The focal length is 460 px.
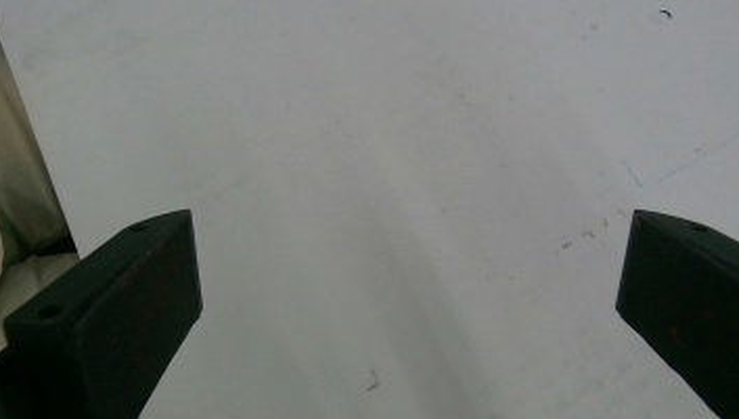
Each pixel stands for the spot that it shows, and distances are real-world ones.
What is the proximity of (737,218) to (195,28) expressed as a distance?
0.916ft

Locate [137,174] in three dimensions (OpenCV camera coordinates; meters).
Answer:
(-0.115, -0.017, 0.223)

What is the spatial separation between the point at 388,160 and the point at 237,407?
0.426 ft

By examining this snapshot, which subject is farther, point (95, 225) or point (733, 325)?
point (95, 225)

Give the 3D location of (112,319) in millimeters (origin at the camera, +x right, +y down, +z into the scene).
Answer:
(-37, 16, 66)

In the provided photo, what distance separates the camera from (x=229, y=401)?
0.199 metres

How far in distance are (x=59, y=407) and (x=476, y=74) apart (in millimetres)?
212

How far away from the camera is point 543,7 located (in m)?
0.231

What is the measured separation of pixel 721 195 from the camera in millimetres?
207

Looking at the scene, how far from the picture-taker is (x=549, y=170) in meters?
0.213

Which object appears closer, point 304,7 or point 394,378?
point 394,378

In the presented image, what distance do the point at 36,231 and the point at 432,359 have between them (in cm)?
39.2

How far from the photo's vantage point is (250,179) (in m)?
0.220

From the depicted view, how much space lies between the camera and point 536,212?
0.210 metres

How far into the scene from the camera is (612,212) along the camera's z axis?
0.683 feet

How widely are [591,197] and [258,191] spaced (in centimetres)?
15.6

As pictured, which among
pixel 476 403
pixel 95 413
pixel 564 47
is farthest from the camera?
pixel 564 47

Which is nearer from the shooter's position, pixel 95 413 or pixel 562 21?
pixel 95 413

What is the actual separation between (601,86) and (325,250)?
155mm

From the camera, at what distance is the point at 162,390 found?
201 millimetres

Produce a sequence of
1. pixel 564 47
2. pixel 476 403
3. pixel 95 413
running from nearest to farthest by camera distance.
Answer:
pixel 95 413
pixel 476 403
pixel 564 47

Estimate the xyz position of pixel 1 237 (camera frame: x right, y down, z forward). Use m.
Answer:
(-0.292, 0.022, 0.356)

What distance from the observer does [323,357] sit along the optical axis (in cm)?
20.1
